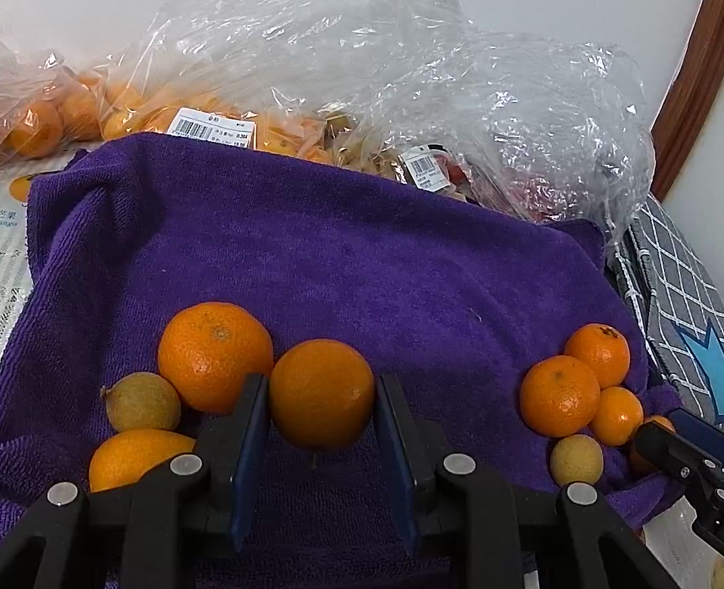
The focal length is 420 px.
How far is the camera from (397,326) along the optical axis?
0.208 metres

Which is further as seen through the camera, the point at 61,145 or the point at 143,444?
the point at 61,145

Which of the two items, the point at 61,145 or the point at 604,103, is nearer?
the point at 61,145

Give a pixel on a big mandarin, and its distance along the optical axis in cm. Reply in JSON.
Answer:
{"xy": [214, 355], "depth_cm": 12.8}

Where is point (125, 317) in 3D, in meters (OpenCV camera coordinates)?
(-0.097, 0.010, 0.152)

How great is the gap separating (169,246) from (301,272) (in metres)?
0.069

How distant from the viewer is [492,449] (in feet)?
0.565

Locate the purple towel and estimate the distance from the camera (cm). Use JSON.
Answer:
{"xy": [362, 257], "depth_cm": 23.9}

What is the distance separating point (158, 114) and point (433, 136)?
0.665 feet

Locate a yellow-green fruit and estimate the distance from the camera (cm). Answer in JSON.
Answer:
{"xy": [144, 401], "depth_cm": 11.0}

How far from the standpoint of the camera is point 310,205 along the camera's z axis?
0.778 feet

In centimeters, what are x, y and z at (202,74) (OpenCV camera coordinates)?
(-11.0, -15.7, 25.0)

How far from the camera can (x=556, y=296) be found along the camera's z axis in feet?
0.938

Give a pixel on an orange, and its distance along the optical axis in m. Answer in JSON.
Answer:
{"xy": [322, 394], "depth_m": 0.107}

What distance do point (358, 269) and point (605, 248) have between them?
22.6 centimetres

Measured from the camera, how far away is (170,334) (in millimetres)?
128

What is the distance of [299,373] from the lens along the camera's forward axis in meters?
0.109

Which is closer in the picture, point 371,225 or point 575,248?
point 371,225

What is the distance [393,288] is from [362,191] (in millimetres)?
63

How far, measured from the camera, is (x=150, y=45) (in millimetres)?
230

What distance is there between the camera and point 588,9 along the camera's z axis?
35.6 cm
